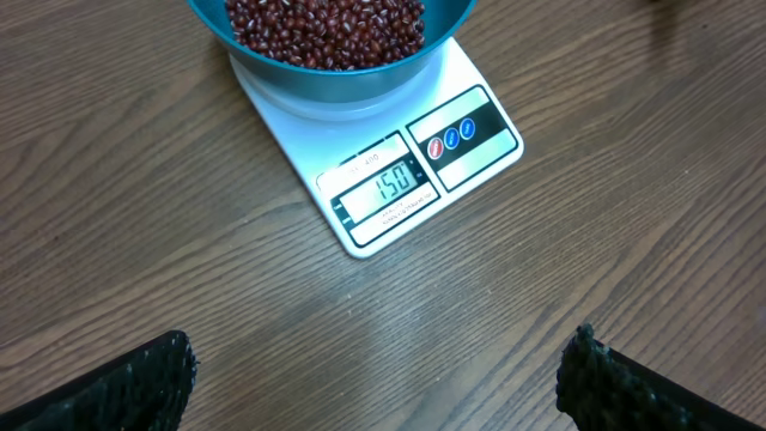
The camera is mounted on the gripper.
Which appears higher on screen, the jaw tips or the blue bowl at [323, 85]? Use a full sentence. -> In the 2D image, the blue bowl at [323, 85] appears higher than the jaw tips.
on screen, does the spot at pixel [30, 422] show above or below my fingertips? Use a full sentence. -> In the frame, the spot at pixel [30, 422] is below the fingertips.
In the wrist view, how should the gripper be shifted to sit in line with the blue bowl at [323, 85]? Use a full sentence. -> To point right at the blue bowl, I need to shift 31 mm to the left and 44 mm up.
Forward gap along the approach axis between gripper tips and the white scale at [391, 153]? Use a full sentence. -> The approach-axis offset between the TCP and the white scale is 188 mm.
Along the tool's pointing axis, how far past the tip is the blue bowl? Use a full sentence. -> Only counting the approach direction, the blue bowl is forward of the fingertip plane by 142 mm.
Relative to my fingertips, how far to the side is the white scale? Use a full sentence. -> Lining my fingers up with the white scale takes a sideways move of 5 mm to the right.
